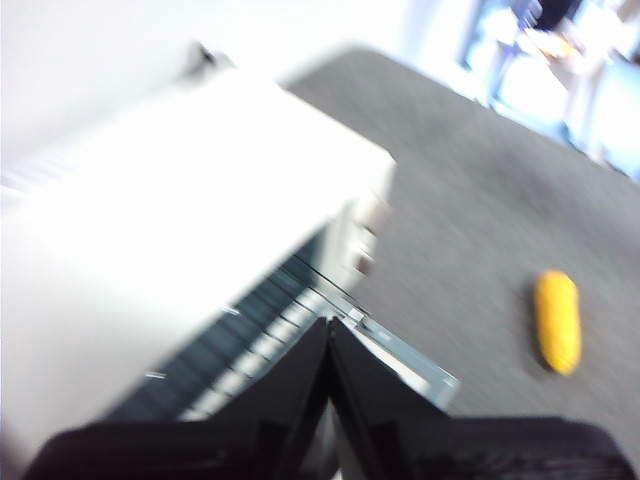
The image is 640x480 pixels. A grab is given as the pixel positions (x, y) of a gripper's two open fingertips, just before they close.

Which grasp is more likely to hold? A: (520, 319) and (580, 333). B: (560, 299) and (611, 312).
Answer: A

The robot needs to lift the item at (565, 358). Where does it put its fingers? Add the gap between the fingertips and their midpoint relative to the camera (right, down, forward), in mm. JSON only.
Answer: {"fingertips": [[521, 302], [581, 349]], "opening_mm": 84, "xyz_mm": [276, 105, 565]}

